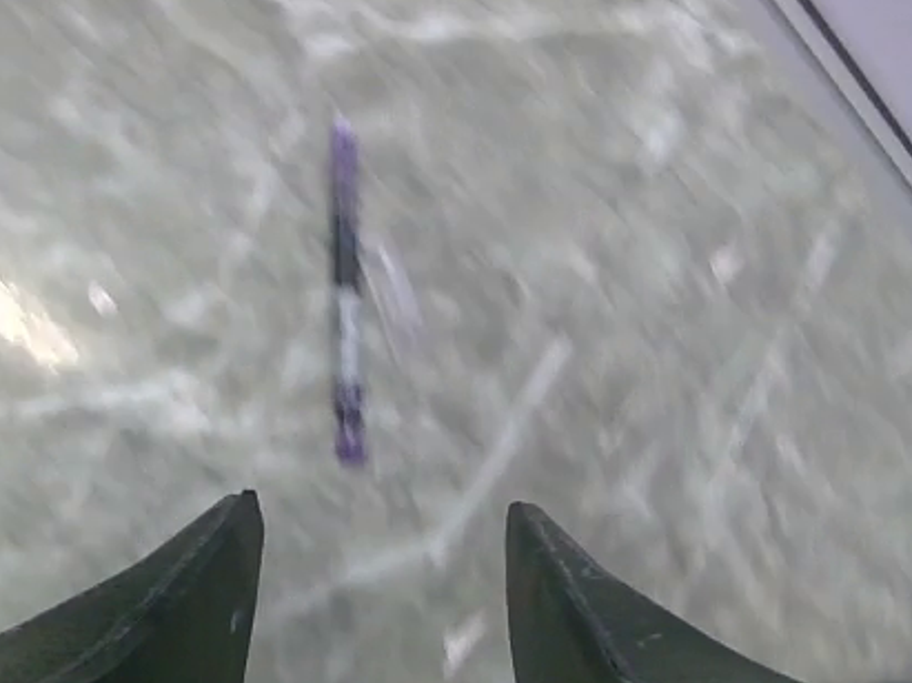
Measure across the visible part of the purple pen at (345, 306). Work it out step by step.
Real size ≈ 12.2 cm
Endpoints: (341, 118), (350, 464)
Size in pixels = √((350 − 341)² + (464 − 118)²) = 346 px
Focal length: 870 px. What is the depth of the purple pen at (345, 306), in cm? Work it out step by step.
Depth = focal length × real size / size in pixels = 870 × 12.2 / 346 = 30.7 cm
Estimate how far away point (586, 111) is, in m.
0.346
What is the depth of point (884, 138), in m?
0.422
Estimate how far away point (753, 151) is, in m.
0.381
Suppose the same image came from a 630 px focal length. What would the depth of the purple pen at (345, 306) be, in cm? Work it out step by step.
Depth = focal length × real size / size in pixels = 630 × 12.2 / 346 = 22.2 cm
